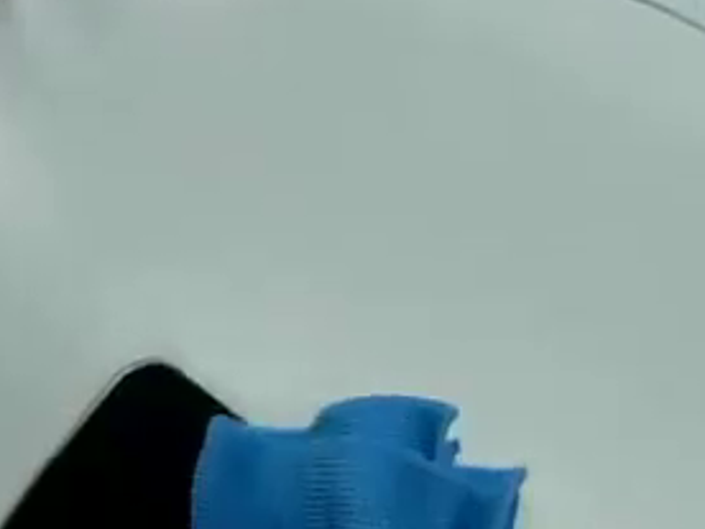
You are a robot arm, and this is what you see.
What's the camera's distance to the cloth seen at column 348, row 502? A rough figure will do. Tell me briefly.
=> From the lens, the cloth seen at column 348, row 502 is about 11 cm away.
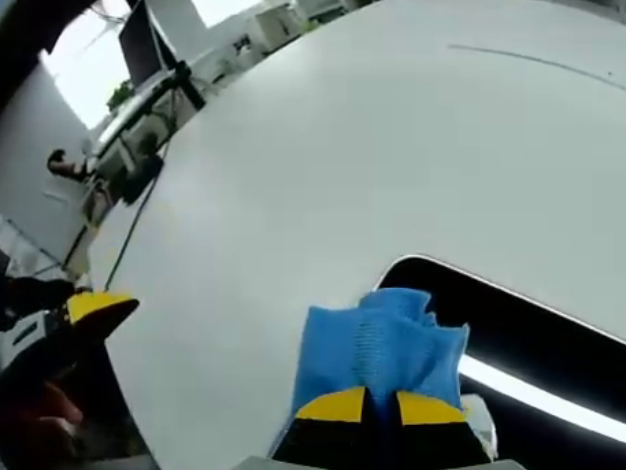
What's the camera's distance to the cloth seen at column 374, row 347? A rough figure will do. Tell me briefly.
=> From the lens, the cloth seen at column 374, row 347 is about 11 cm away.
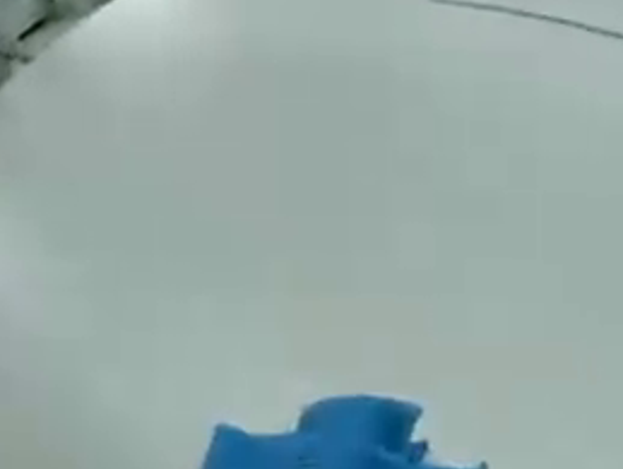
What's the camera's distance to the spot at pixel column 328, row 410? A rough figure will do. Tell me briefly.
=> From the lens, the spot at pixel column 328, row 410 is about 12 cm away.
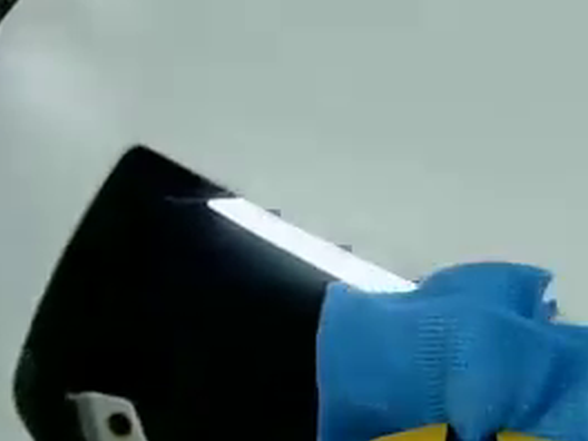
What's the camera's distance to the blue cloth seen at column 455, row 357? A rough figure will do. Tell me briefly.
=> From the lens, the blue cloth seen at column 455, row 357 is about 11 cm away.
